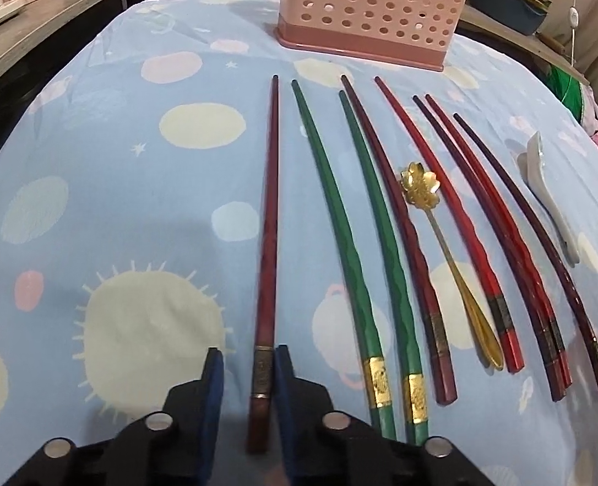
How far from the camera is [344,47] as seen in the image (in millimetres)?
288

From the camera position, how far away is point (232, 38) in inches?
10.92

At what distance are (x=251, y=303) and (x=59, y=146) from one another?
6.47 inches

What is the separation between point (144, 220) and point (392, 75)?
9.74 inches

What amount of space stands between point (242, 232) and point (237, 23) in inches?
10.98

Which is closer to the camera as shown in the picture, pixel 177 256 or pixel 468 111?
pixel 177 256

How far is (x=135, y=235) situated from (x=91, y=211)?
32mm

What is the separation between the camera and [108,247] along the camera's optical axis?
13.8 cm

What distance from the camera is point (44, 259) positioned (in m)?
0.13

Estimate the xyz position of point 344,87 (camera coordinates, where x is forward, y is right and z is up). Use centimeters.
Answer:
(24.3, 3.9, 12.0)

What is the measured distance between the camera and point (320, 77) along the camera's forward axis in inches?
9.72

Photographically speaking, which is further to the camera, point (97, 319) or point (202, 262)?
point (202, 262)

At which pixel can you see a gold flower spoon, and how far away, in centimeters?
[447,253], 16.7 centimeters

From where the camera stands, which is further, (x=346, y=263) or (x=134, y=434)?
(x=346, y=263)

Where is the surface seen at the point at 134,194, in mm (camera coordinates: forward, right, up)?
(158, -83, 26)

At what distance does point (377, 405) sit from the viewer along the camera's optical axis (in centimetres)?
11.8

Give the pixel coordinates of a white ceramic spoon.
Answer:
[544,194]

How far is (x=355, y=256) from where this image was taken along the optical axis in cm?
15.5

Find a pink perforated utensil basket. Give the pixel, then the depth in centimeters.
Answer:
[367, 4], 25.2 centimeters

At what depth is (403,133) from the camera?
0.724 feet
